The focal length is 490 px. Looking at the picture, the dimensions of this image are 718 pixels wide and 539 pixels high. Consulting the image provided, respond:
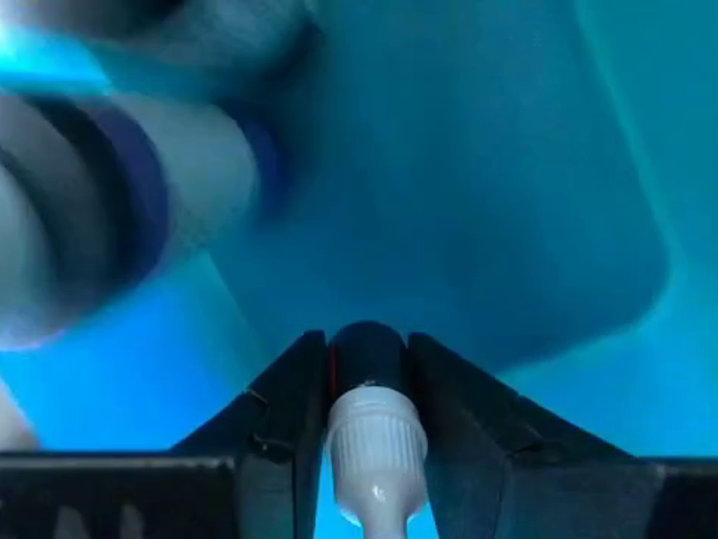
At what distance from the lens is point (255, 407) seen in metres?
0.07

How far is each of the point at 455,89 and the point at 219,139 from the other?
5.8cm

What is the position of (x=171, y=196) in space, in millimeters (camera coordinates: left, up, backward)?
(32, 12, -81)

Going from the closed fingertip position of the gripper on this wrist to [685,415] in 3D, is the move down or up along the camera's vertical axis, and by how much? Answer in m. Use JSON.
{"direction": "down", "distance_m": 0.018}

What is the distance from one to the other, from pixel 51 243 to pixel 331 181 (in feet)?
0.25

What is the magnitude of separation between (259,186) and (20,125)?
0.200 feet

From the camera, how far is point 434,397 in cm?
8.7

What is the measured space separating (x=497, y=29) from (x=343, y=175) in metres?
0.05

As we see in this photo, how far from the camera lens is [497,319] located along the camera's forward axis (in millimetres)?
131

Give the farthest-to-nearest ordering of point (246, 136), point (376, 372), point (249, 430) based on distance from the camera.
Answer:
point (246, 136) > point (376, 372) > point (249, 430)

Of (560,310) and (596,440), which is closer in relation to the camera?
(596,440)

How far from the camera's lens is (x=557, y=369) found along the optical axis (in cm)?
13.2

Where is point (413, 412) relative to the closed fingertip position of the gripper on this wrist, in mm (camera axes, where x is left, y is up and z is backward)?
(-6, -5, 25)

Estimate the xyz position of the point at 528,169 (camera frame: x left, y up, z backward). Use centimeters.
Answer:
(-4.1, 2.4, -12.0)

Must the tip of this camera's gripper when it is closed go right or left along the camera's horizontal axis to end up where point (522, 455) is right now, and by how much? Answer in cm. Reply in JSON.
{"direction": "right", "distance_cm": 1.7}

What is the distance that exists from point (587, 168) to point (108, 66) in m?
0.13

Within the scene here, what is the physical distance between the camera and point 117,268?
73 mm

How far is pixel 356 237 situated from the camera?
0.429ft

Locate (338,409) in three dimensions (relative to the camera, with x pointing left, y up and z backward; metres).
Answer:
(0.004, -0.024, -0.083)

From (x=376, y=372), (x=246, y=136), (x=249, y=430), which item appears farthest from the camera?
(x=246, y=136)

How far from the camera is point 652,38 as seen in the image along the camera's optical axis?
0.358ft

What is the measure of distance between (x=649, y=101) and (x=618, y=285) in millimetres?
44

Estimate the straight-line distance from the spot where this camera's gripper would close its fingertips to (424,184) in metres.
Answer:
0.05

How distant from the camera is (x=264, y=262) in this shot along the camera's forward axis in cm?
13.6

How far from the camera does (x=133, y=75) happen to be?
0.13m

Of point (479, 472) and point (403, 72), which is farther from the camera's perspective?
point (403, 72)

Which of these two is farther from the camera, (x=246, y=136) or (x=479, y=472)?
(x=246, y=136)
